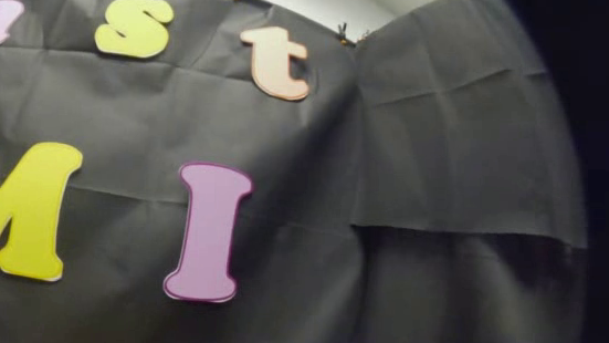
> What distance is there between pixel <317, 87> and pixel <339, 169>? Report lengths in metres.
0.265 m.
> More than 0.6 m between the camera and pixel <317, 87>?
Yes.
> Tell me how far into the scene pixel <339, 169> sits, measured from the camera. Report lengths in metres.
1.007 m.
